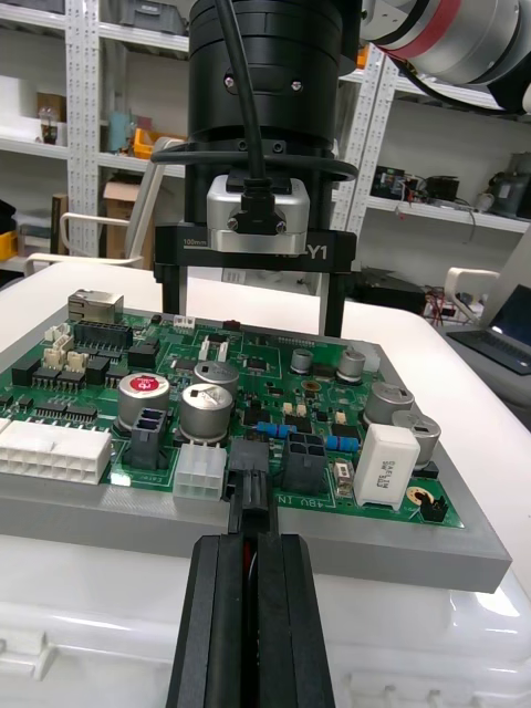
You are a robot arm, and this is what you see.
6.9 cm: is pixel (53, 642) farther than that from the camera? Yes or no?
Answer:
Yes
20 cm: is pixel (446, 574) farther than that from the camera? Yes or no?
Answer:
No
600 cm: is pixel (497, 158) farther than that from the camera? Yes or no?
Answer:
No
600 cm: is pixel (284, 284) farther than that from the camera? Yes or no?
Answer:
No
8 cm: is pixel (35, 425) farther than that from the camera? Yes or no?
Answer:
Yes
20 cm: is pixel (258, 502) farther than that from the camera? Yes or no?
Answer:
No
